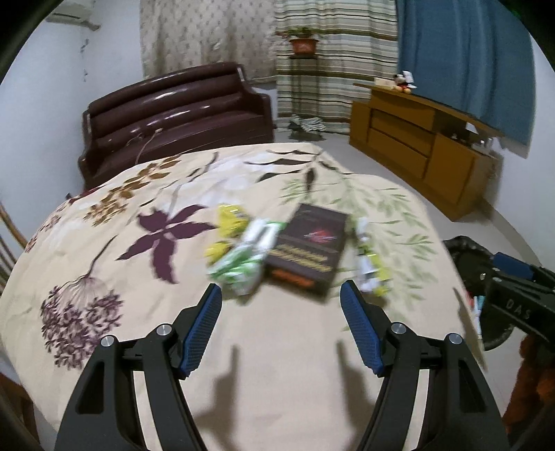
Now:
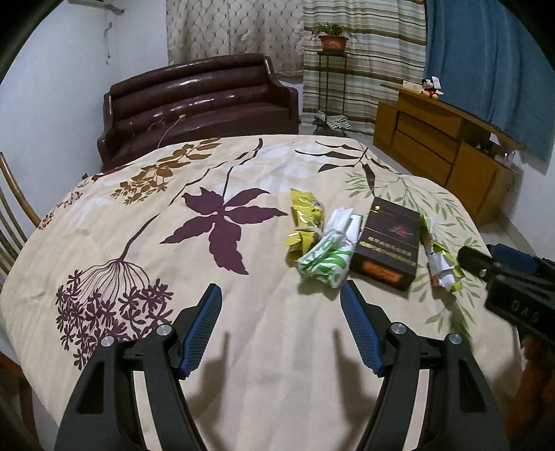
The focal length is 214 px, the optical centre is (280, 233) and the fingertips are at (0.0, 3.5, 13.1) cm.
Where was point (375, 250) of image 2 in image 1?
[282, 257]
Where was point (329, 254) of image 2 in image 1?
[237, 264]
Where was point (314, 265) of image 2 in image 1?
[221, 274]
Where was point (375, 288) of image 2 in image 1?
[290, 294]
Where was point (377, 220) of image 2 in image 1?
[295, 226]
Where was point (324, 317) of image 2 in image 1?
[234, 322]
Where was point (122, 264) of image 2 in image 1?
[88, 279]
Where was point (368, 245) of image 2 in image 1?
[277, 253]
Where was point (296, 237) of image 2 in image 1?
[214, 249]
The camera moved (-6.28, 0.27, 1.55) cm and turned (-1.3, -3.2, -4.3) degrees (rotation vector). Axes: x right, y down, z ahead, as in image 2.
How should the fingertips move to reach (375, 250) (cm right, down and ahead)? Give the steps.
Match in image 1: (282, 257)
Lens distortion: too large to triangulate
Estimated depth ≈ 15.5 cm
Right of the camera ≈ 7.4 cm
Down from the camera ≈ 1.3 cm
From the fingertips = (right, down, depth) - fingertips = (7.4, 1.3, 15.5) - (0.0, 3.5, 13.1) = (7.4, -2.2, 2.4) cm
Between the fingers? no
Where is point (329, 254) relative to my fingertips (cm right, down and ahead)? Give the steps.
Match in image 1: (237, 264)
Lens distortion: small
Corrected for the turn = (237, 264) rotated by (1.3, 3.2, 4.3) degrees = (247, 256)
Parallax in x = 247 - 329 = -82 px
Pixels from centre = 247 - 280 = -33 px
Depth = (focal length * move right - pixels from centre * move ahead) / parallax = (214 * (-6.28) - (-33) * 1.55) / (-82) = (-1343.92 - (-51.15)) / (-82) = -1292.77 / (-82) = 15.8 cm
Right of the camera = (x - centre x) * depth / focal length = (329 - 280) * 15.8 / 214 = 3.6 cm
Down from the camera = (y - centre y) * depth / focal length = (254 - 233) * 15.8 / 214 = 1.6 cm
From the fingertips = (right, down, depth) - fingertips = (3.6, 1.6, 15.8) - (0.0, 3.5, 13.1) = (3.6, -1.9, 2.7) cm
Between the fingers? no
